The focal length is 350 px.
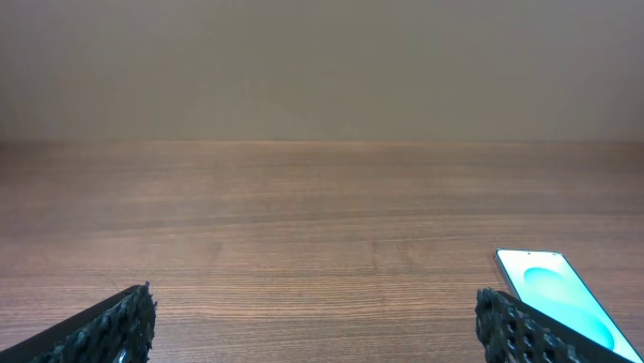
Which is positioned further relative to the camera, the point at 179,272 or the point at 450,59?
the point at 450,59

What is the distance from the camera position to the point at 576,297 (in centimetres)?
31.0

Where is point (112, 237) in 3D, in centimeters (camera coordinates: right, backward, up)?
(-23.4, -38.5, -6.2)

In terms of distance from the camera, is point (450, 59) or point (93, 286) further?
point (450, 59)

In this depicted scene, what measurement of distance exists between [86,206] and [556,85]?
0.756 m

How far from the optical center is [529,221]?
1.402 ft

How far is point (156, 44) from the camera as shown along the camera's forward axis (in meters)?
0.539

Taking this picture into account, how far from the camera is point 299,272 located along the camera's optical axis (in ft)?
1.124

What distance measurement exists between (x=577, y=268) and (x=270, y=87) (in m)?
0.485

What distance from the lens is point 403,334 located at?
0.284 meters

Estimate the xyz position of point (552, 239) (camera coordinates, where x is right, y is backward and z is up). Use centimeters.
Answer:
(26.6, -39.7, -6.7)

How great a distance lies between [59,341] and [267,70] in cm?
54.7

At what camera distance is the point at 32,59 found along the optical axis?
0.542 m

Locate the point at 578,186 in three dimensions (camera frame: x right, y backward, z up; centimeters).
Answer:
(37.7, -50.5, -0.8)

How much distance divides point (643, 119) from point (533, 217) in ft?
1.401

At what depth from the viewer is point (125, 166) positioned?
1.739ft

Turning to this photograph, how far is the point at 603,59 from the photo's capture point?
1.906 ft

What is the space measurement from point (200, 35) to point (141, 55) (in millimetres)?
101

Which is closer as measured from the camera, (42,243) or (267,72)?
(42,243)

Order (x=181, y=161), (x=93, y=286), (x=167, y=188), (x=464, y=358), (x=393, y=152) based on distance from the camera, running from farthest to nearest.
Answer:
(x=393, y=152) > (x=181, y=161) > (x=167, y=188) > (x=93, y=286) > (x=464, y=358)

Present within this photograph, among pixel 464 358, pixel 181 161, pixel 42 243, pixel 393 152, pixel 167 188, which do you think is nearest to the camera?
pixel 464 358

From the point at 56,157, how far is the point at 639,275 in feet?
2.583

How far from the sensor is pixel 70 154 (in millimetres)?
563
